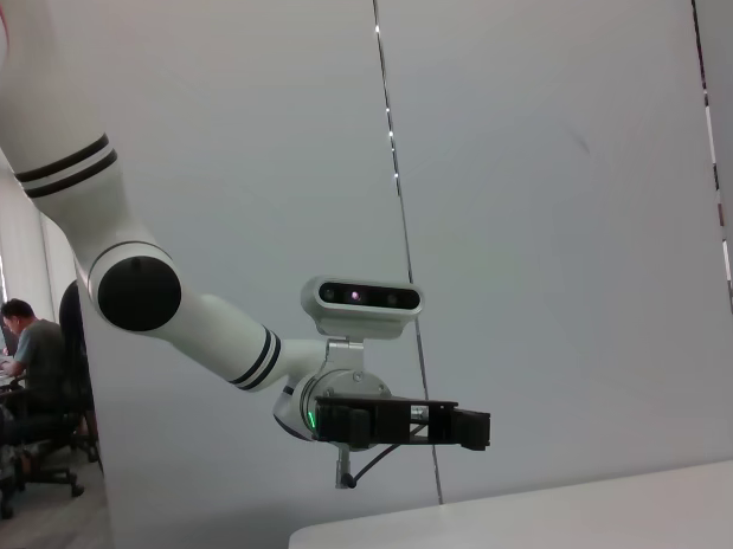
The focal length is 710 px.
Question: Please report the distance between the lens and pixel <592, 382>. Round it. Spell it out.
Answer: Ninety centimetres.

Question: Please report the distance between the lens and pixel <673, 264>. Round it. Spell it out.
Answer: Ninety centimetres.

Question: Please report the distance between the lens and pixel <195, 155>. Round it. Spell it out.
Answer: Eighty-seven centimetres.

